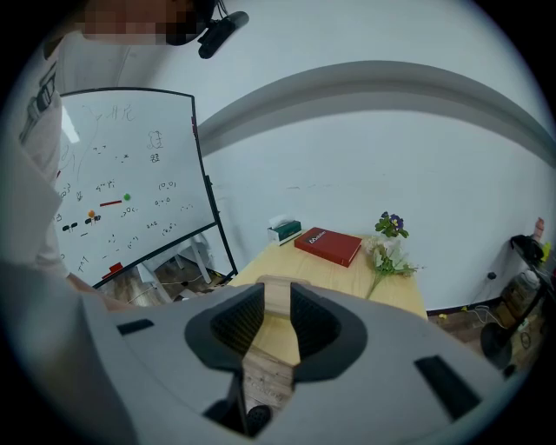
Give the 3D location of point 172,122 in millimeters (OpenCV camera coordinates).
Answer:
(-568, -527, 488)

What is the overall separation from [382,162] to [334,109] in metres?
0.31

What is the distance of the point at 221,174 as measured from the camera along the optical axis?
2.827 feet

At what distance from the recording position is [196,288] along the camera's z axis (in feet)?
4.13

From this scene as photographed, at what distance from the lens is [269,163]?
68.4 centimetres

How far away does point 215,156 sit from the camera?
0.83m

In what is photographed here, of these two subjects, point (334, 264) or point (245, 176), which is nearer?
point (334, 264)

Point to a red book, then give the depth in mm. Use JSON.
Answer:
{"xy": [327, 245], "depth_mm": 490}

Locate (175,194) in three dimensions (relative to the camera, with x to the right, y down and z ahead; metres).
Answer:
(-0.530, -0.135, 0.572)

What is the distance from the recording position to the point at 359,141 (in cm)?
46.5

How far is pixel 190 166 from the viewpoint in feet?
2.06

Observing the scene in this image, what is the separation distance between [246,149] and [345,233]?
72.9 centimetres

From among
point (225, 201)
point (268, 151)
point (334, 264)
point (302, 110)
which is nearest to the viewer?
point (334, 264)

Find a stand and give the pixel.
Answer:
(121, 191)

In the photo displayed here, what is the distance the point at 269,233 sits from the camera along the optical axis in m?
0.62

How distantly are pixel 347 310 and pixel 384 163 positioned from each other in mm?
640

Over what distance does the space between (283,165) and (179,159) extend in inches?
22.17

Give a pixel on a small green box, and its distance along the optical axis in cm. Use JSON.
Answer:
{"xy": [284, 229], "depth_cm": 59.9}

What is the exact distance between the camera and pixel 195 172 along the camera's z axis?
655 mm
